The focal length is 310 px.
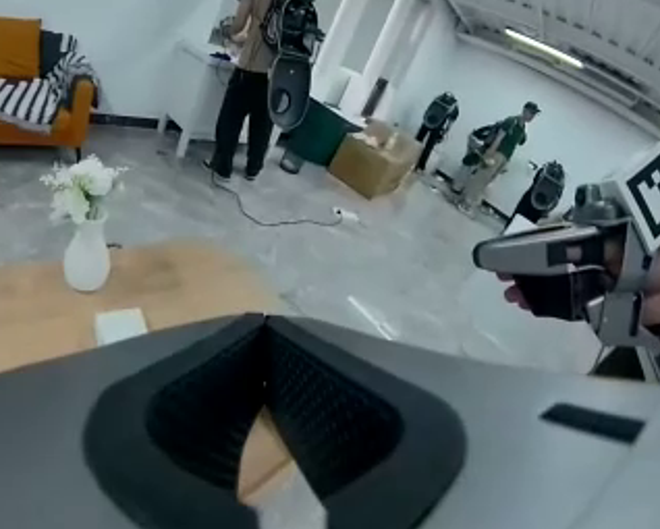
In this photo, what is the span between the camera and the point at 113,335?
19.71 inches

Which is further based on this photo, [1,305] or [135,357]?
[1,305]

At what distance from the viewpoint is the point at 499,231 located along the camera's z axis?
175.21 inches

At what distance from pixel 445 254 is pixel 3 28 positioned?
3.57 m

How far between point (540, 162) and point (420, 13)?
3085 mm

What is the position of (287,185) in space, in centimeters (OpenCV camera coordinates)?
(-32.9, -61.8, 243.9)

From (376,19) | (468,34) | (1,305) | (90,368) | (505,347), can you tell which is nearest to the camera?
(90,368)

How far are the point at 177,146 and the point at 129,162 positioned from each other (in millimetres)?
513

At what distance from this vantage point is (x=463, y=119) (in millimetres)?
5119

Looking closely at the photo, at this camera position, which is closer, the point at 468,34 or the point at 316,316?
the point at 316,316

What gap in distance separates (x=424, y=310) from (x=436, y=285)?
0.40m

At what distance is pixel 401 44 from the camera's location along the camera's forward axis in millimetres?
3876

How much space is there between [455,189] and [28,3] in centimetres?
577.2

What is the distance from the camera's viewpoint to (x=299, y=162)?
2725 mm

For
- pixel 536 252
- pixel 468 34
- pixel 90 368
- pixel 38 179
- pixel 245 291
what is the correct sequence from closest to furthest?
pixel 90 368 → pixel 536 252 → pixel 245 291 → pixel 38 179 → pixel 468 34

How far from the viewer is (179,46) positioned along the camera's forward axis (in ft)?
5.53

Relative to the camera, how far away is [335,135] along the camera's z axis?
2885mm

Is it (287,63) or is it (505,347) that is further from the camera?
(505,347)

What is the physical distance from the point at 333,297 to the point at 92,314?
125.1 cm

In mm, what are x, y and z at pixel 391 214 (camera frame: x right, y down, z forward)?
(579, -448, 2975)

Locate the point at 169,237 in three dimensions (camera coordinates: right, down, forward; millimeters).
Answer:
(-764, -101, 1393)

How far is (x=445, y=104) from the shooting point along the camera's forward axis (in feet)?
14.44

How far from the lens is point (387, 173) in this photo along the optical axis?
2.89 meters
